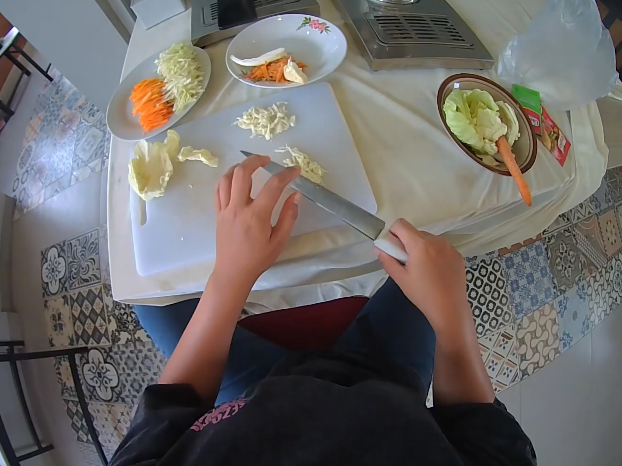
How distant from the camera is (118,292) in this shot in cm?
36.6

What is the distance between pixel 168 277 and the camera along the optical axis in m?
0.36

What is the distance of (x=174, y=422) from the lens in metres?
0.21

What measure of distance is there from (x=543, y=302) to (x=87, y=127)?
9.396ft

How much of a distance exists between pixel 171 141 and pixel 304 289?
789mm

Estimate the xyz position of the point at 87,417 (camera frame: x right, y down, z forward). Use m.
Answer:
(-1.120, 0.940, 0.869)

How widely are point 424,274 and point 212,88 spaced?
442 millimetres

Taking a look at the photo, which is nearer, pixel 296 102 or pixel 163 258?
pixel 163 258

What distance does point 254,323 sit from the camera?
627 mm

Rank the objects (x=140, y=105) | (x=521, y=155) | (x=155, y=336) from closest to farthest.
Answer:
1. (x=521, y=155)
2. (x=140, y=105)
3. (x=155, y=336)

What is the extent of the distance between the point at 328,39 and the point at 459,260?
1.350 feet

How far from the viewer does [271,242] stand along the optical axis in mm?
296

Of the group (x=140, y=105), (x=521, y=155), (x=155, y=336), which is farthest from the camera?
(x=155, y=336)

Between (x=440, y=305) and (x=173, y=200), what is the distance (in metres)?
0.37

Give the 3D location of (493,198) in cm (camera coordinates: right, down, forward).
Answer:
(27.9, -5.4, 37.1)

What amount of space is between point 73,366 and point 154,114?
134.5cm

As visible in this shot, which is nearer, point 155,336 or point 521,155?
point 521,155

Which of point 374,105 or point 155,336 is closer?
point 374,105

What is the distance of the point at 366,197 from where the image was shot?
1.204 feet

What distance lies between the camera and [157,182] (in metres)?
0.37

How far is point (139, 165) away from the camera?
1.174 ft

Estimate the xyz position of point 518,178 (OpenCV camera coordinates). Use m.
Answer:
(0.274, -0.071, 0.298)

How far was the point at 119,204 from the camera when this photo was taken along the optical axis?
391 millimetres
